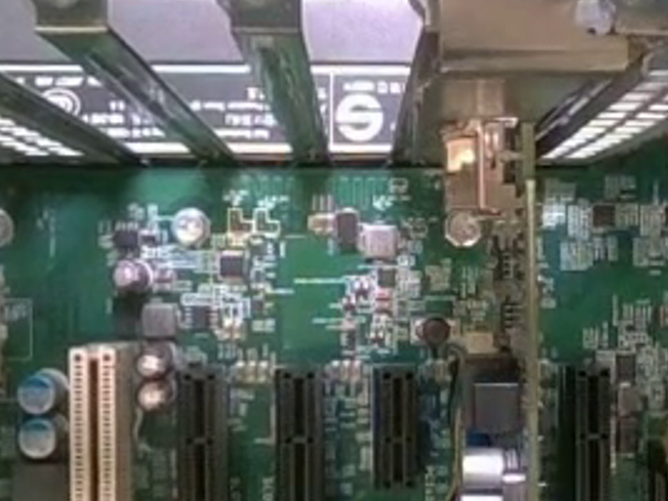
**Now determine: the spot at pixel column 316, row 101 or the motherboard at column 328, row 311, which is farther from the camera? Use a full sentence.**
Comparing the motherboard at column 328, row 311 and the spot at pixel column 316, row 101, the more distant object is the motherboard at column 328, row 311.

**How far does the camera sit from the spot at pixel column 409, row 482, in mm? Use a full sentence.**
The distance between the lens and the spot at pixel column 409, row 482 is 209 mm.

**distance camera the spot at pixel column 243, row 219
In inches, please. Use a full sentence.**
The spot at pixel column 243, row 219 lies at roughly 8.5 in from the camera.

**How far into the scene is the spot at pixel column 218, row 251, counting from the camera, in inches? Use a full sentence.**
From the viewpoint of this photo, the spot at pixel column 218, row 251 is 8.5 in away.

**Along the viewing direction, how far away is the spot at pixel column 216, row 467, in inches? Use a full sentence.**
From where the picture was taken, the spot at pixel column 216, row 467 is about 8.2 in away.

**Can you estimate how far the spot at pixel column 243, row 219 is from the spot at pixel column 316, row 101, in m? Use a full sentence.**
Measured point to point, the spot at pixel column 316, row 101 and the spot at pixel column 243, row 219 are 0.068 m apart.

